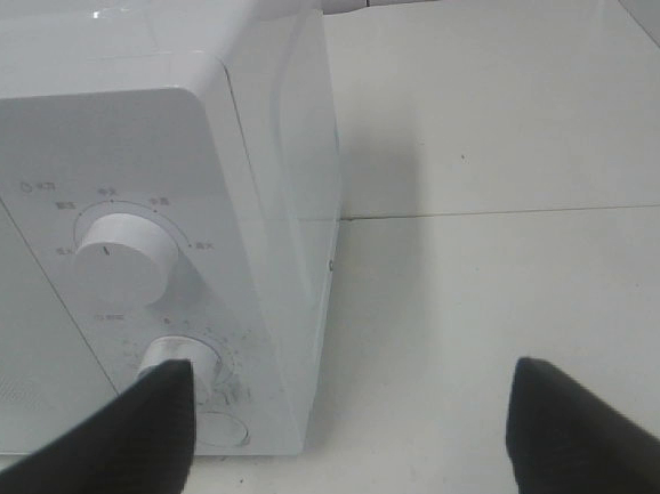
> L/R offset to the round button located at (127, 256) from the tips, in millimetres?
Laterally, the round button located at (127, 256) lies away from the gripper tips by 84 mm left.
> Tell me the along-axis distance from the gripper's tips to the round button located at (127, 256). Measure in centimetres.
The axial distance from the jaws to the round button located at (127, 256) is 10.6 cm.
